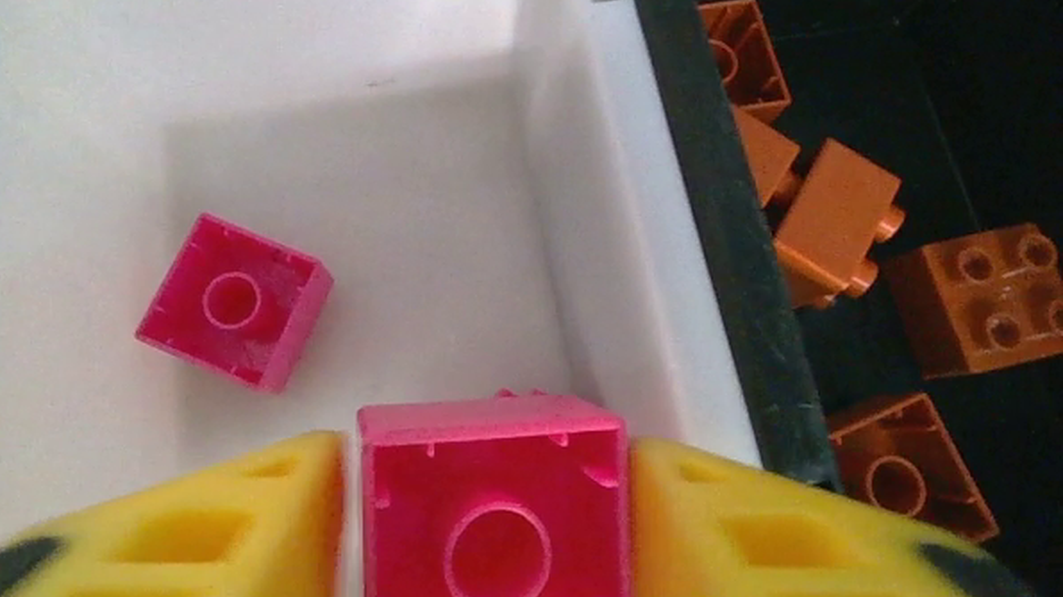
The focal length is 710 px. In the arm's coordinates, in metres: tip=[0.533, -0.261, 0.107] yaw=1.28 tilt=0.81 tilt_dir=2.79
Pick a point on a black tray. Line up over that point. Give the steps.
Black tray: at (706, 192)
Spot straight below the gripper: (485, 471)
Error right in the image ≈ 0.035 m
Error up in the image ≈ 0.042 m
Image right, in the arm's axes = (cos(yaw), sin(yaw)) = (cos(1.28), sin(1.28)) = (0.287, 0.958)
Image up, in the arm's axes = (-sin(yaw), cos(yaw)) = (-0.958, 0.287)
Move = error right × image right + error up × image up = 0.035 × (0.287, 0.958) + 0.042 × (-0.958, 0.287) = (-0.030, 0.046) m
Goal = tip + move = (0.533, -0.261) + (-0.030, 0.046) = (0.503, -0.215) m
Length of the move = √((-0.030)² + 0.046²) = 0.055 m
Lined up to begin with (within 0.02 m)? 0.055 ≥ 0.02, so no
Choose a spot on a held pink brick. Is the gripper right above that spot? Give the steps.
Held pink brick: at (495, 551)
Spot straight below the gripper: (485, 471)
Error right in the image ≈ 0.001 m
Error up in the image ≈ -0.009 m
Image right, in the arm's axes = (cos(yaw), sin(yaw)) = (cos(1.28), sin(1.28)) = (0.287, 0.958)
Image up, in the arm's axes = (-sin(yaw), cos(yaw)) = (-0.958, 0.287)
Move = error right × image right + error up × image up = 0.001 × (0.287, 0.958) + (-0.009) × (-0.958, 0.287) = (0.009, -0.002) m
Goal = tip + move = (0.533, -0.261) + (0.009, -0.002) = (0.542, -0.263) m
Length of the move = √(0.009² + (-0.002)²) = 0.009 m
Lined up (within 0.02 m)? 0.009 < 0.02, so yes
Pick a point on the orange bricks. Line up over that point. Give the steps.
Orange bricks: at (835, 215)
Spot straight below the gripper: (485, 471)
Error right in the image ≈ 0.084 m
Error up in the image ≈ 0.055 m
Image right, in the arm's axes = (cos(yaw), sin(yaw)) = (cos(1.28), sin(1.28)) = (0.287, 0.958)
Image up, in the arm's axes = (-sin(yaw), cos(yaw)) = (-0.958, 0.287)
Move = error right × image right + error up × image up = 0.084 × (0.287, 0.958) + 0.055 × (-0.958, 0.287) = (-0.029, 0.096) m
Goal = tip + move = (0.533, -0.261) + (-0.029, 0.096) = (0.504, -0.165) m
Length of the move = √((-0.029)² + 0.096²) = 0.100 m
Lined up to begin with (within 0.02 m)? 0.100 ≥ 0.02, so no
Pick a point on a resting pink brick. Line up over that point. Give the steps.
Resting pink brick: at (236, 299)
Spot straight below the gripper: (485, 471)
Error right in the image ≈ -0.053 m
Error up in the image ≈ 0.036 m
Image right, in the arm's axes = (cos(yaw), sin(yaw)) = (cos(1.28), sin(1.28)) = (0.287, 0.958)
Image up, in the arm's axes = (-sin(yaw), cos(yaw)) = (-0.958, 0.287)
Move = error right × image right + error up × image up = -0.053 × (0.287, 0.958) + 0.036 × (-0.958, 0.287) = (-0.050, -0.040) m
Goal = tip + move = (0.533, -0.261) + (-0.050, -0.040) = (0.483, -0.301) m
Length of the move = √((-0.050)² + (-0.040)²) = 0.064 m
Lined up to begin with (within 0.02 m)? 0.064 ≥ 0.02, so no
